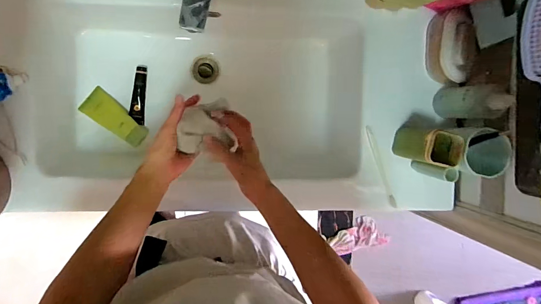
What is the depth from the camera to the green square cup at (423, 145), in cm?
61.5
